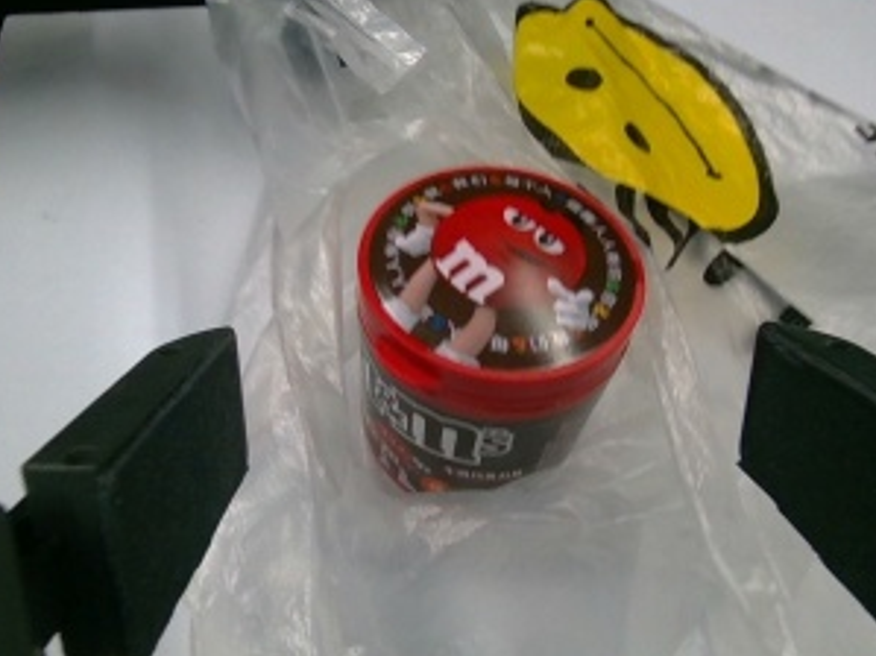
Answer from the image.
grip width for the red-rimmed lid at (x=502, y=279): 6.1cm
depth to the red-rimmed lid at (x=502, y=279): 13.5cm
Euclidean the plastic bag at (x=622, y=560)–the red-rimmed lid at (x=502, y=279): 9.5cm
